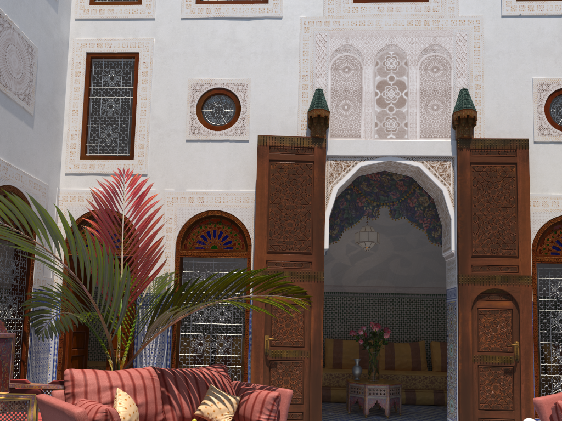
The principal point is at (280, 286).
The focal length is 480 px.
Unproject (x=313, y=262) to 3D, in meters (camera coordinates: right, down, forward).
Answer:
(0.26, -0.19, 3.93)

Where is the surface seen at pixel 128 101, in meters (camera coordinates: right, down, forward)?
(-2.11, -2.55, 6.64)

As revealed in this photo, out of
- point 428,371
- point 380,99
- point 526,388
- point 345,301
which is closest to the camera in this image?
point 526,388

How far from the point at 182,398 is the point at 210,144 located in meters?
2.25

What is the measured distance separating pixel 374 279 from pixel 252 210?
270 centimetres

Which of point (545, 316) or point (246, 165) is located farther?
point (545, 316)

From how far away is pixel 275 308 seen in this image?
390 cm

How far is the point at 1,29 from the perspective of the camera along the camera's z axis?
3.33 meters

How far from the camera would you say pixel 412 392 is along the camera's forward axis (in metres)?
5.46

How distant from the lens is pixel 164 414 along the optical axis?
9.54 feet

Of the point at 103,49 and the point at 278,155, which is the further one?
the point at 103,49

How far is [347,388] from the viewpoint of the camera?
16.4 feet

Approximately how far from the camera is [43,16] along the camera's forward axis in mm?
3860

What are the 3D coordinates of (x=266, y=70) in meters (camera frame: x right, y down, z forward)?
(-0.13, -1.88, 4.17)

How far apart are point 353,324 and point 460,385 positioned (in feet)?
8.19

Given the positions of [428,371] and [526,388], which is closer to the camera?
[526,388]

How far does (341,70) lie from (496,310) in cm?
239

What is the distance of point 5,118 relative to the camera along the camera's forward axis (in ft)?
11.1

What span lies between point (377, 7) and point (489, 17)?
37.5 inches

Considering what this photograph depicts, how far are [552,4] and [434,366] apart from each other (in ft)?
12.7

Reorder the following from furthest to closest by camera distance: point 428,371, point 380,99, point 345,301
1. point 345,301
2. point 428,371
3. point 380,99

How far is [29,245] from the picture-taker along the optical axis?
2.78m

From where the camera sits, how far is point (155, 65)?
13.9 ft
